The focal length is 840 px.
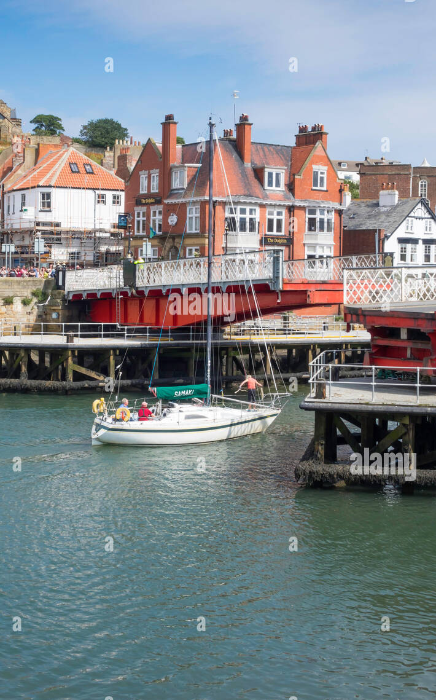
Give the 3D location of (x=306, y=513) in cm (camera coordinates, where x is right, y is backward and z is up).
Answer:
(245, -2363, -454)

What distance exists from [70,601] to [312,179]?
160ft

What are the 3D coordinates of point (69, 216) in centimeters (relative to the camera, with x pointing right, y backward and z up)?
(-1302, -7368, 1170)

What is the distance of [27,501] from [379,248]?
51758mm

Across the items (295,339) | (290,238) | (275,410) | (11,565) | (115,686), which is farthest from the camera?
(290,238)

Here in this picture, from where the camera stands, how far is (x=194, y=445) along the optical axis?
3241 cm

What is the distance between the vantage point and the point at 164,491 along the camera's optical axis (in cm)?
2591

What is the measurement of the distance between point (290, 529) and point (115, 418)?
11.2 meters

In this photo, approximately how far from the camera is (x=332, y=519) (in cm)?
2303

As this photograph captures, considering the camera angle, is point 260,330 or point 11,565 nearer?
point 11,565

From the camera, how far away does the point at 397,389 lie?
27.0m

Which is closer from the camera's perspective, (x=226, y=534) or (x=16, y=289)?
(x=226, y=534)

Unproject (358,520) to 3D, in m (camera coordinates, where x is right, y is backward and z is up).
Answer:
(3.78, -22.89, -4.59)

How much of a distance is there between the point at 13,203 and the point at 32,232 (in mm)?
6406

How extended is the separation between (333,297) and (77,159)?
157 feet

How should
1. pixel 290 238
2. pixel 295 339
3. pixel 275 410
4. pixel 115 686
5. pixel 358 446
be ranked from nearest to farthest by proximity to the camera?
pixel 115 686
pixel 358 446
pixel 275 410
pixel 295 339
pixel 290 238

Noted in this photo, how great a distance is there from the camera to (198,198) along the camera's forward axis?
56673mm

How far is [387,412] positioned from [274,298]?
15358 mm

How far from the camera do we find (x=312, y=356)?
5145cm

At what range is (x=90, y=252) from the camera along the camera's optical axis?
243ft

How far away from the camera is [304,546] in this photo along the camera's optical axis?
21.2m

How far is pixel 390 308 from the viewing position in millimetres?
27747

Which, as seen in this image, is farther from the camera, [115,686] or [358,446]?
[358,446]
